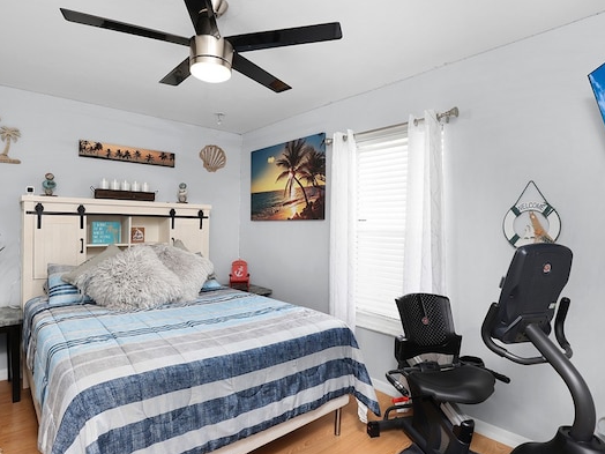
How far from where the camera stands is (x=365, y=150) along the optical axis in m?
3.21

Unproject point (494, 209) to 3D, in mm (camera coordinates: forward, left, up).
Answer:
(2429, -1289, 118)

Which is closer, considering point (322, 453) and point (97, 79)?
point (322, 453)

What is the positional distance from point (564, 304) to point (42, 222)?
3.71m

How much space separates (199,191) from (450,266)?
2.92 m

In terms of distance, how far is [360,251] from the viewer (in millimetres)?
3246

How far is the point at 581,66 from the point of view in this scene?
82.2 inches

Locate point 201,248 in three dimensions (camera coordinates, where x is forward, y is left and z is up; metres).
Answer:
(4.00, 1.15, -0.25)

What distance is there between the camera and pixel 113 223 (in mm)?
3563

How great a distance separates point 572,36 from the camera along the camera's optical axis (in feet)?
6.96

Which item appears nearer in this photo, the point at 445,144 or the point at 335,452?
the point at 335,452

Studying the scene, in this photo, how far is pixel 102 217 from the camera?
138 inches

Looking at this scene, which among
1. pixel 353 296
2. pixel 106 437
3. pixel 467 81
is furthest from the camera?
pixel 353 296

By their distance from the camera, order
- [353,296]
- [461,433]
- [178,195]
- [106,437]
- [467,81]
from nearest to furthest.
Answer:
[106,437], [461,433], [467,81], [353,296], [178,195]

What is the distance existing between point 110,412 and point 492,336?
5.46ft

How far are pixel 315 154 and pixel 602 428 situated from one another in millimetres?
2866

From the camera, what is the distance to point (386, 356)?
3.03 meters

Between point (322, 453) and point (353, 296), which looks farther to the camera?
point (353, 296)

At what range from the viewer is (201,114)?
384 cm

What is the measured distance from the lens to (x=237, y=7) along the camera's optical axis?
1914 millimetres

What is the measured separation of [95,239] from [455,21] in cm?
348

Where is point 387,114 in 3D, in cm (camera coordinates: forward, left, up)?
(303, -72, 95)

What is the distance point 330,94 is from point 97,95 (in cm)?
216
